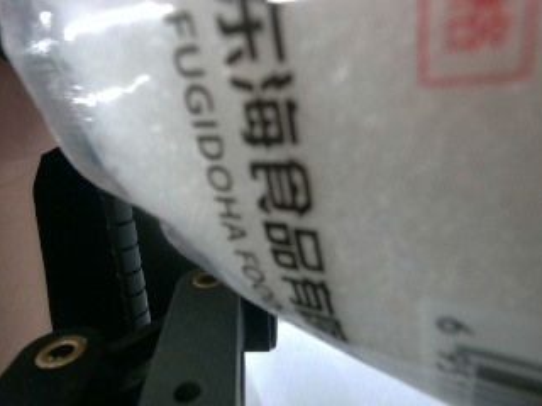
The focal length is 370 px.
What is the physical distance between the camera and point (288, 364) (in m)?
0.299

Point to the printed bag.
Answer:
(365, 170)

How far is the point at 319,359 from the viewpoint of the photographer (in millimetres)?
284

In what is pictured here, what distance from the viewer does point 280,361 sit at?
30.5 cm

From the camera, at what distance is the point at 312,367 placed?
0.935 ft
